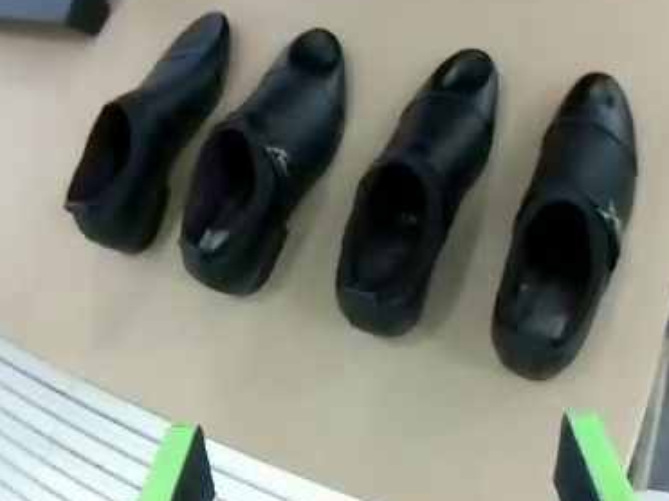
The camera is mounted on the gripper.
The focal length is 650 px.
**in the picture how much farther away the surface at 49,2 is than the surface at 350,267**
199 millimetres

**Which has the larger depth value, the surface at 603,181 or the surface at 238,20?**
the surface at 238,20

**Please compute the straight-line distance between the surface at 238,20 and the surface at 603,181.**
428 millimetres

**What is the depth value of the surface at 563,83?**
571 millimetres

